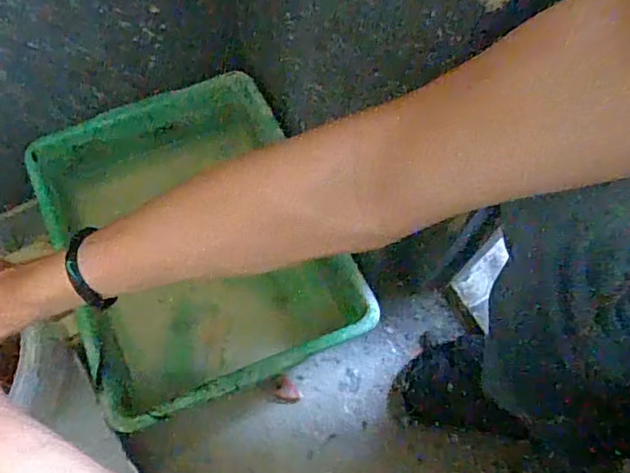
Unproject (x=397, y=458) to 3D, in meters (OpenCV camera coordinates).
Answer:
(0.099, 0.269, 0.670)

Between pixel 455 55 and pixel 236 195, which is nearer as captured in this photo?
pixel 236 195

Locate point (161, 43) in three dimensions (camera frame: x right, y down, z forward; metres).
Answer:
(-0.188, -0.237, 0.656)

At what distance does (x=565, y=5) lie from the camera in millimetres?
258

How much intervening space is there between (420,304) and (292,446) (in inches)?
9.69

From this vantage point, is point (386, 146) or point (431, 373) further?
point (431, 373)

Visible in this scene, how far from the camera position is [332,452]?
67.4 centimetres

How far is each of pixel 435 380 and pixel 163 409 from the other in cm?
33.8

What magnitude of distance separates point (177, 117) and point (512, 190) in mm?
568

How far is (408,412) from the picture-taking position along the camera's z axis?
0.69 m

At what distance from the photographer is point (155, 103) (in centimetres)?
71.2

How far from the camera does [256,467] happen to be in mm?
659

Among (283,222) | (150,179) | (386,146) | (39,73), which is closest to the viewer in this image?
(386,146)

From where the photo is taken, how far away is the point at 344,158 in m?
0.29

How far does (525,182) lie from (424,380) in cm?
47.8

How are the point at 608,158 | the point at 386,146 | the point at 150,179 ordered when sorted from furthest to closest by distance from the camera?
the point at 150,179
the point at 386,146
the point at 608,158

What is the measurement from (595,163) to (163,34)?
544 mm

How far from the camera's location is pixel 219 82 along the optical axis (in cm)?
71.7

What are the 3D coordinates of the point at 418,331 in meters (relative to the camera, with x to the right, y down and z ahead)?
(0.135, 0.125, 0.730)

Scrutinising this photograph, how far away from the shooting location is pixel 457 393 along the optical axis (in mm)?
679

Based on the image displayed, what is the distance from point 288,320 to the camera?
70.2cm

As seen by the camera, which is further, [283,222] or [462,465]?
[462,465]

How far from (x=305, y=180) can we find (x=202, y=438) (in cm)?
47.2
